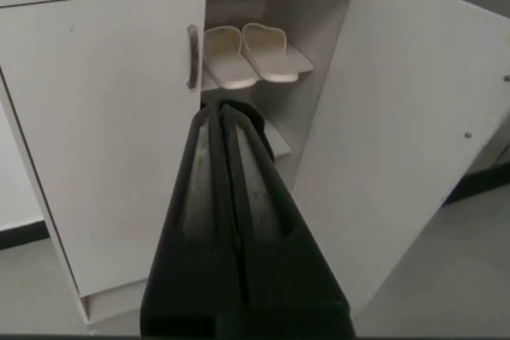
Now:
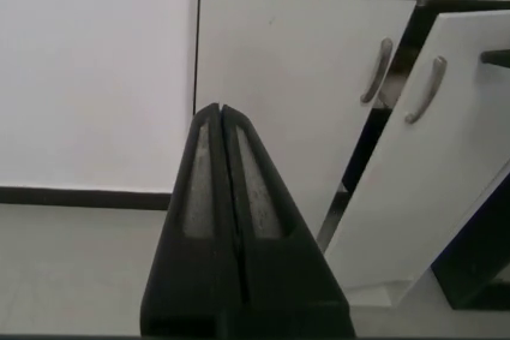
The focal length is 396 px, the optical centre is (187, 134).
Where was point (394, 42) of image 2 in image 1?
[198, 27]
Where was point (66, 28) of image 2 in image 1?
out of view
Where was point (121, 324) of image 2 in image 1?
out of view
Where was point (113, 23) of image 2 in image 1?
out of view
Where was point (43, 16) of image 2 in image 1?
out of view
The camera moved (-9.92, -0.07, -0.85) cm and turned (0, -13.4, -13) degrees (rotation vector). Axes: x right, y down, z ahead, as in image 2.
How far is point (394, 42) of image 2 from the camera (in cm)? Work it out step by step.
Match in image 1: (198, 27)
Lens distortion: small
Without the rotation = (198, 27) rotated by (0, 13.4, 13) degrees = (318, 39)
Parallax in x = 318 - 394 = -76 px
Pixels from centre = 318 - 187 = 131 px
Depth = (focal length * move right - pixels from centre * move ahead) / parallax = (396 * (-9.92) - 131 * (-0.85)) / (-76) = (-3928.32 - (-111.35)) / (-76) = -3816.97 / (-76) = 50.2 cm
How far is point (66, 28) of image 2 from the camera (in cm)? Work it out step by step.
Match in image 1: out of view, so can't triangulate
Estimated depth: about 81.0 cm
